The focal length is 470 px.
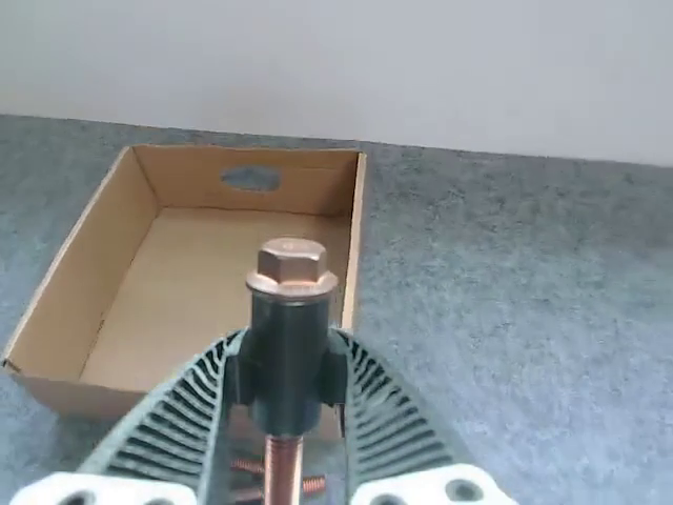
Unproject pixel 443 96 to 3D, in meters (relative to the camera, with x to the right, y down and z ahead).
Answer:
(0.084, -0.133, 0.405)

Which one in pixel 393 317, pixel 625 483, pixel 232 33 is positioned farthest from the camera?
pixel 232 33

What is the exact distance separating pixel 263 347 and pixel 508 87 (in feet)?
1.166

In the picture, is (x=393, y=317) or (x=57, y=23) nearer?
(x=393, y=317)

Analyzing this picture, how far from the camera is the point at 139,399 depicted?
25.0cm

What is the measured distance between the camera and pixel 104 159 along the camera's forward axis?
1.543 feet

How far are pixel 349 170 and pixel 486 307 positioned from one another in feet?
0.453

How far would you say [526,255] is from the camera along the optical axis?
1.190 feet

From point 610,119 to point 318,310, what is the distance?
0.389 m

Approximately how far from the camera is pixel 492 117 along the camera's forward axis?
41.3cm

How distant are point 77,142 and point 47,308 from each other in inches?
10.97

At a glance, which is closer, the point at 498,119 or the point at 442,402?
the point at 442,402

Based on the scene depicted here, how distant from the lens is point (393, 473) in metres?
0.079

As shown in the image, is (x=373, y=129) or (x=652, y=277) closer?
(x=652, y=277)

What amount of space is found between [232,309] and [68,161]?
0.268 m

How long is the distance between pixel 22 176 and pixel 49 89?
3.63 inches

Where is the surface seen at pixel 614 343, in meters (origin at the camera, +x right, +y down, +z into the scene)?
(0.178, 0.060, 0.315)

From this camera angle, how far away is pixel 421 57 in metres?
0.382

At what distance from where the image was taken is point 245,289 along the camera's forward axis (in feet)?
1.142

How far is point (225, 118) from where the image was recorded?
18.19 inches

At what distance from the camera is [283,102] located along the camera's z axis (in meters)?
0.437

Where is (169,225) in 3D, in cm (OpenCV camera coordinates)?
(-14.4, -2.2, 39.3)

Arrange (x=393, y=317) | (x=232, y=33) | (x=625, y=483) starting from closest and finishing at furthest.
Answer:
(x=625, y=483), (x=393, y=317), (x=232, y=33)
